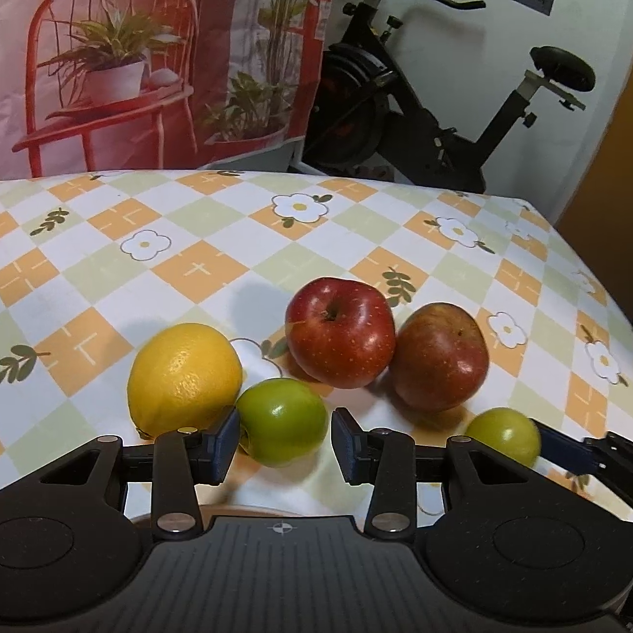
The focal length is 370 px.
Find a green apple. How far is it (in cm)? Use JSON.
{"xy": [284, 416], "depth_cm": 15.0}
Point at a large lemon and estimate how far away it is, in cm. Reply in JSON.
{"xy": [186, 374], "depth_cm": 16.2}
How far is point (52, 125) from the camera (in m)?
0.538
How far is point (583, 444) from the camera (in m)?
0.149
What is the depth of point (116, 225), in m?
0.301
